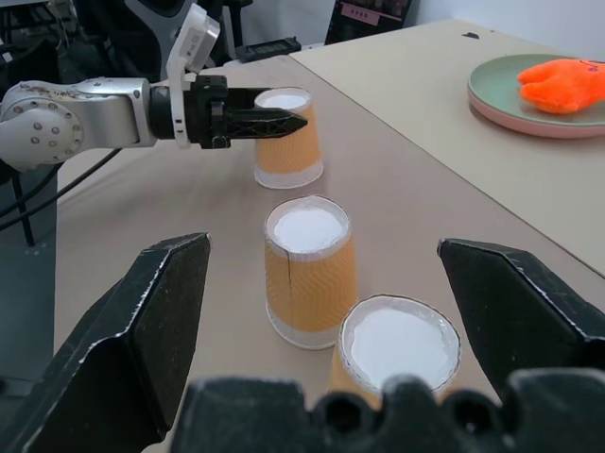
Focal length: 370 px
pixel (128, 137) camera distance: 33.9 centimetres
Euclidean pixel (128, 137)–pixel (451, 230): 30.3 centimetres
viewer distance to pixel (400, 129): 48.0 centimetres
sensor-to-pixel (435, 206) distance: 36.5 centimetres
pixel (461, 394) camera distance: 4.9 centimetres
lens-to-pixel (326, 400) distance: 5.1 centimetres
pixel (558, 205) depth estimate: 35.6 centimetres
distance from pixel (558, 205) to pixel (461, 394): 38.3 centimetres
